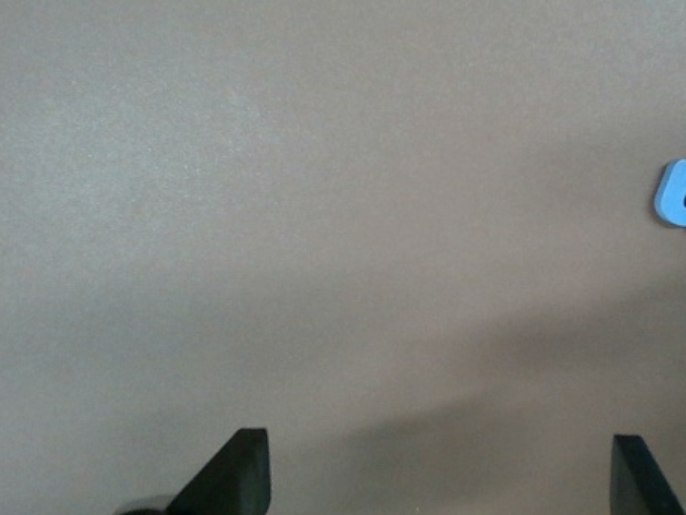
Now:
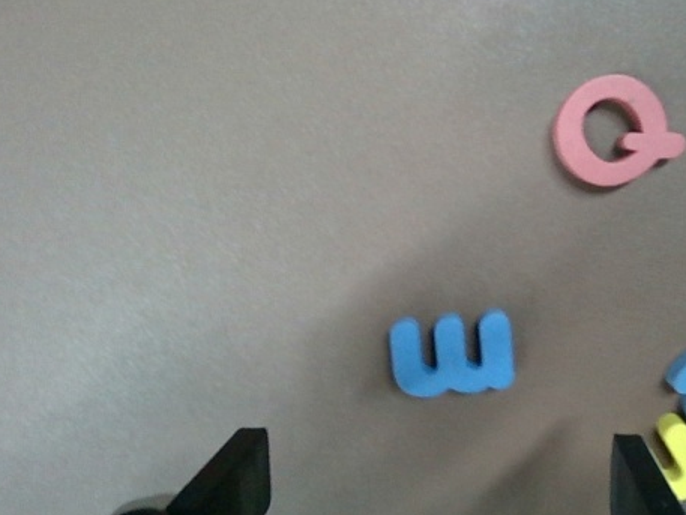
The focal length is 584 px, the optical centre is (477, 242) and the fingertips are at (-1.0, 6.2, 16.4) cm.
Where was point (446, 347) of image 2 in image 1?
out of view
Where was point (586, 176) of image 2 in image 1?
out of view
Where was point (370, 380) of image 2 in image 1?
[634, 190]
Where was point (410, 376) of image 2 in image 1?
[670, 201]
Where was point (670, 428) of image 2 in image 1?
out of view
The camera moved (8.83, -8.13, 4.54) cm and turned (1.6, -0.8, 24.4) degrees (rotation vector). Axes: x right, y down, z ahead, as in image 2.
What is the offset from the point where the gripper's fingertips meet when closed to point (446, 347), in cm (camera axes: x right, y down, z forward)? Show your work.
Same point in image 1: out of view, so can't triangulate
Estimated depth ≈ 17.9 cm
Right of the camera = (x - centre x) * depth / focal length = (446 - 477) * 17.9 / 584 = -1.0 cm
Down from the camera = (y - centre y) * depth / focal length = (347 - 242) * 17.9 / 584 = 3.2 cm
Offset = (right, down, depth) - fingertips = (-1.0, 3.2, 17.9) - (-1.0, 6.2, 16.4) = (0.0, -3.0, 1.5) cm
Between the fingers? no
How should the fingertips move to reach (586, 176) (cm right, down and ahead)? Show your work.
Same point in image 1: out of view, so can't triangulate
Estimated depth ≈ 17.3 cm
Right of the camera = (x - centre x) * depth / focal length = (586 - 477) * 17.3 / 584 = 3.2 cm
Down from the camera = (y - centre y) * depth / focal length = (176 - 242) * 17.3 / 584 = -2.0 cm
Offset = (right, down, depth) - fingertips = (3.2, -2.0, 17.3) - (-1.0, 6.2, 16.4) = (4.2, -8.2, 0.9) cm
Between the fingers? no
